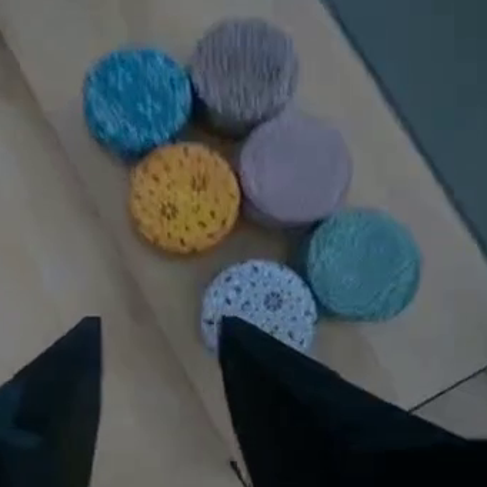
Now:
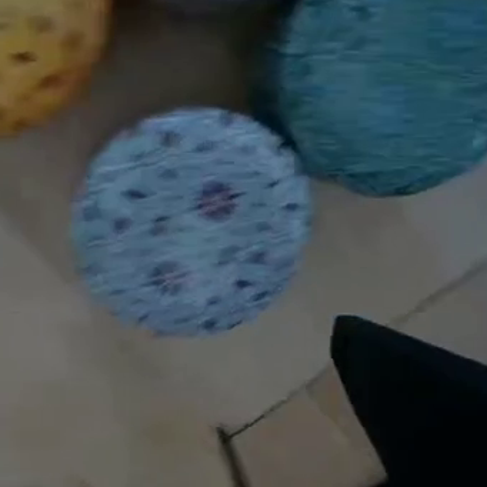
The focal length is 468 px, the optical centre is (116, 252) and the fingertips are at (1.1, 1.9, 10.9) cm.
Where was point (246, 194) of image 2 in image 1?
[287, 301]
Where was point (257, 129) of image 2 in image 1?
[294, 274]
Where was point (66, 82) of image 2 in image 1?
[216, 238]
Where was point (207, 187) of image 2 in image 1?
[269, 293]
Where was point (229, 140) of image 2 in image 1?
[282, 275]
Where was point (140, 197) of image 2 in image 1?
[239, 291]
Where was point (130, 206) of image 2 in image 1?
[234, 294]
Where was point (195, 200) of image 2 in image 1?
[263, 298]
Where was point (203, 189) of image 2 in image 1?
[267, 293]
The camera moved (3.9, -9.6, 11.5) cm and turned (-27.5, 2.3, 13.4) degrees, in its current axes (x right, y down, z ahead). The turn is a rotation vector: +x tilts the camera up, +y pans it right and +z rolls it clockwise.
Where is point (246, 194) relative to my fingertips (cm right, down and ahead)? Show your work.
Match in image 1: (287, 301)
Lens distortion: small
Without the rotation = (287, 301) rotated by (27.5, -2.3, -13.4) degrees = (259, 27)
Shift in y = 27 - 194 = -167 px
Pixels from centre = 27 - 252 = -225 px
Depth = (focal length * move down - pixels from centre * move ahead) / shift = (468 * (-9.6) - (-225) * 11.5) / (-167) = (-4492.8 - (-2587.5)) / (-167) = -1905.3 / (-167) = 11.4 cm
Right of the camera = (x - centre x) * depth / focal length = (246 - 116) * 11.4 / 468 = 3.2 cm
Down from the camera = (y - centre y) * depth / focal length = (194 - 252) * 11.4 / 468 = -1.4 cm
From the fingertips = (right, down, depth) - fingertips = (3.2, -1.4, 11.4) - (1.1, 1.9, 10.9) = (2.1, -3.3, 0.5) cm
Between the fingers? no
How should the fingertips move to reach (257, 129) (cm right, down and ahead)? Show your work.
Match in image 1: (294, 274)
Lens distortion: small
Without the rotation = (294, 274) rotated by (27.5, -2.3, -13.4) degrees = (265, -8)
Shift in y = -8 - 129 = -137 px
Pixels from centre = -8 - 252 = -260 px
Depth = (focal length * move down - pixels from centre * move ahead) / shift = (468 * (-9.6) - (-260) * 11.5) / (-137) = (-4492.8 - (-2990)) / (-137) = -1502.8 / (-137) = 11.0 cm
Right of the camera = (x - centre x) * depth / focal length = (257 - 116) * 11.0 / 468 = 3.3 cm
Down from the camera = (y - centre y) * depth / focal length = (129 - 252) * 11.0 / 468 = -2.9 cm
From the fingertips = (right, down, depth) - fingertips = (3.3, -2.9, 11.0) - (1.1, 1.9, 10.9) = (2.2, -4.8, 0.1) cm
Between the fingers? no
